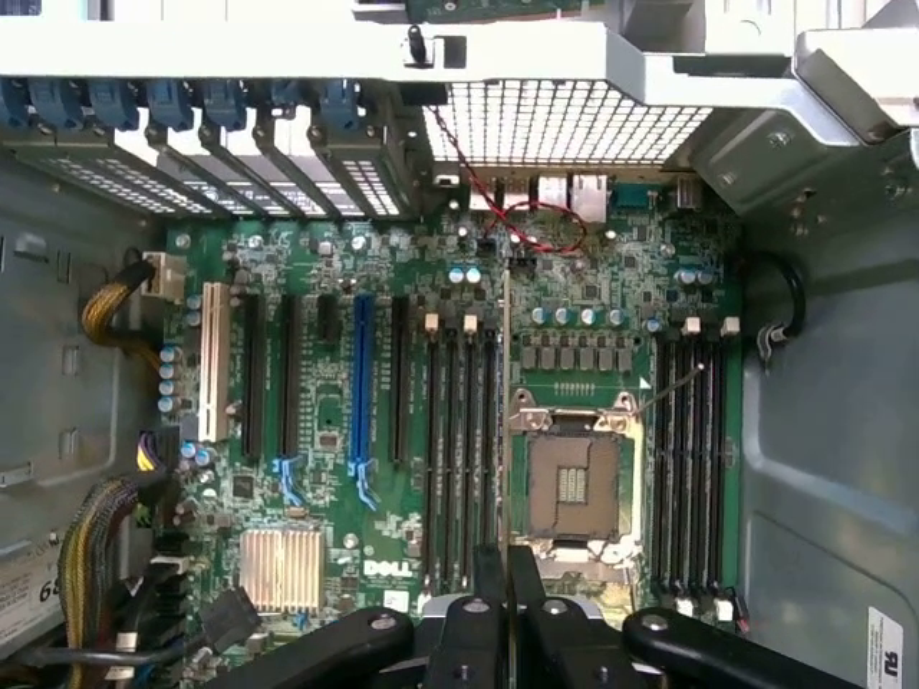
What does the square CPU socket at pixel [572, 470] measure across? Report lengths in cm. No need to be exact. Just about 5 centimeters.
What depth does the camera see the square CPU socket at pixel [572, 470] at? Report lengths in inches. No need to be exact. The camera is 12 inches from the square CPU socket at pixel [572, 470].
